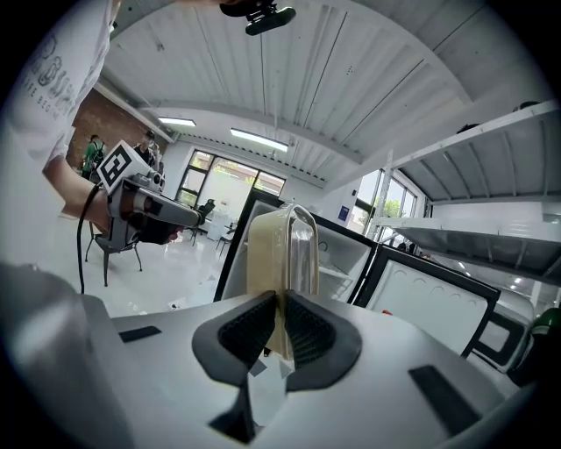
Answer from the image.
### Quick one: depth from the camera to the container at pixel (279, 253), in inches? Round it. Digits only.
4

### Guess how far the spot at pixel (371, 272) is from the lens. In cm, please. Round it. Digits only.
33

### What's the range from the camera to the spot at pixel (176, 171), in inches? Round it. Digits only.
147

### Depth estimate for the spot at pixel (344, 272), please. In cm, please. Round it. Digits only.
43

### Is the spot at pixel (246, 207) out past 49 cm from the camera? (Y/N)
N

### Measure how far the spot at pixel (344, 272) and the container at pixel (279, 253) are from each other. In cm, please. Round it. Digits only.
42

